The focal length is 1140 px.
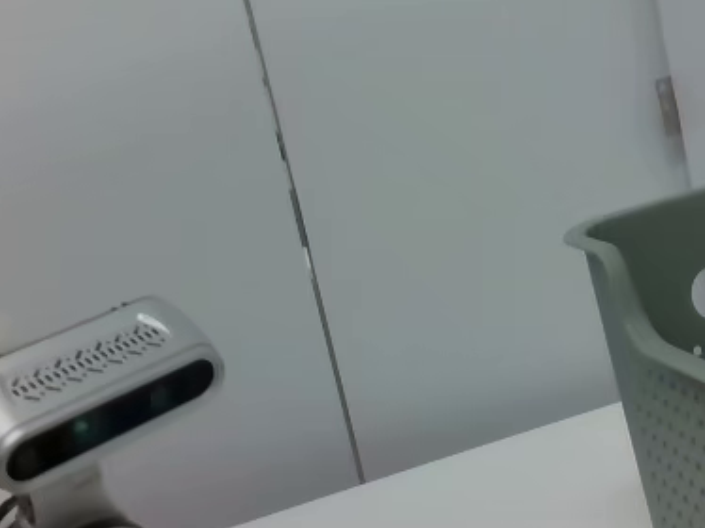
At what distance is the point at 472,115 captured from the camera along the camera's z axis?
2.838 feet

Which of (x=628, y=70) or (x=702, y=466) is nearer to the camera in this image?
(x=702, y=466)

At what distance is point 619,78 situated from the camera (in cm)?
86.8

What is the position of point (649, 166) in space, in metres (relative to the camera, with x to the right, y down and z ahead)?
(0.231, -0.076, 0.883)

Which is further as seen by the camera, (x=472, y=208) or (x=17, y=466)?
(x=472, y=208)

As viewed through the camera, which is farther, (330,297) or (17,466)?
(330,297)

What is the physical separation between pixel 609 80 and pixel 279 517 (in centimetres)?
40.6

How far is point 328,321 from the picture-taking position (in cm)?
88.5

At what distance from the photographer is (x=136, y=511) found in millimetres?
894

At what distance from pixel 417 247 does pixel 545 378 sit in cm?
14.8

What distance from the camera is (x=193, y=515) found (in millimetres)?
900

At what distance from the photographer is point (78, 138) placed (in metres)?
0.84

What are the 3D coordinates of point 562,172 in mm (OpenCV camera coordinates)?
(163, -71, 879)

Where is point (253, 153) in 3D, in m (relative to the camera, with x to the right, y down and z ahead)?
(-0.074, -0.083, 0.854)

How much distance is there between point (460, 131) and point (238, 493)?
329 mm

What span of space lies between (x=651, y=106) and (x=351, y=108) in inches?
9.14

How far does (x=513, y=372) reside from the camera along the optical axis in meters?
0.91

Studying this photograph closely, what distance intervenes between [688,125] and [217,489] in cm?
45.6

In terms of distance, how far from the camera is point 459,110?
0.86 metres

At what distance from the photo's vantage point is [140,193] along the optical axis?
85.1 centimetres

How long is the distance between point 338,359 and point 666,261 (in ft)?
1.27
